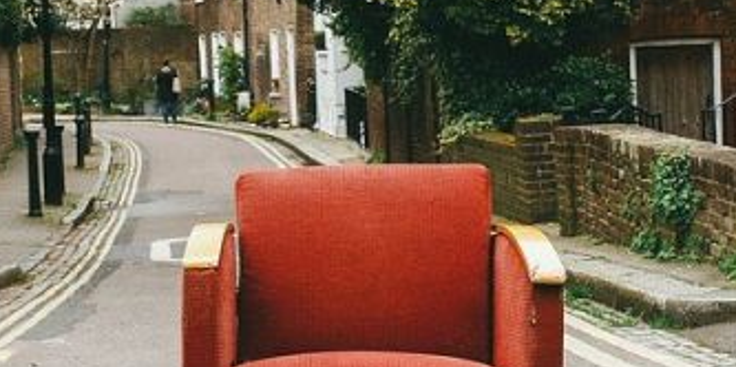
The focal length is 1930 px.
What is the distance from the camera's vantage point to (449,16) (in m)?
22.5

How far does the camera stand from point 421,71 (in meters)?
29.0

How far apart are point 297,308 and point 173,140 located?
44.7m

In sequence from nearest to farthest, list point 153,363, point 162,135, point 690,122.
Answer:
point 153,363 → point 690,122 → point 162,135

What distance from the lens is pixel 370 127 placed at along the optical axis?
39.2m

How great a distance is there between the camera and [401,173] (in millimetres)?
5665

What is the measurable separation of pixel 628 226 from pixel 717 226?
7.93 ft

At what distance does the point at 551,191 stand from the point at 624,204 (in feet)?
12.3

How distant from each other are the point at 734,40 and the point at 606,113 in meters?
2.29

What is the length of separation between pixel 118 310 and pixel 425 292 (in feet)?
30.1

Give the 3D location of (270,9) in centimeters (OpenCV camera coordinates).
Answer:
(-283, -504, 5617)

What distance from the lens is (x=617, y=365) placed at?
1018cm

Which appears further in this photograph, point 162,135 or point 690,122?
point 162,135

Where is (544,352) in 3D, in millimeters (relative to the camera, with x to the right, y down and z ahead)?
(446, 426, 4864)

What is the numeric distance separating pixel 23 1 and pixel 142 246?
2044 cm

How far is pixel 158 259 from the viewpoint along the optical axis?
803 inches

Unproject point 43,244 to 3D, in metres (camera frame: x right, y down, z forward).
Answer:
(-3.66, 0.68, 21.74)

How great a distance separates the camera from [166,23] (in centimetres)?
7054

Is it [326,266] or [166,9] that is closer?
[326,266]

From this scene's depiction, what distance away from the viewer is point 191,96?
224 ft

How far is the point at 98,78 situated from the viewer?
70584 millimetres

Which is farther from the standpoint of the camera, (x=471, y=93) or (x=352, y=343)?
(x=471, y=93)

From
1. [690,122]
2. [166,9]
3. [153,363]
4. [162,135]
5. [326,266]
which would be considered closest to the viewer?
[326,266]
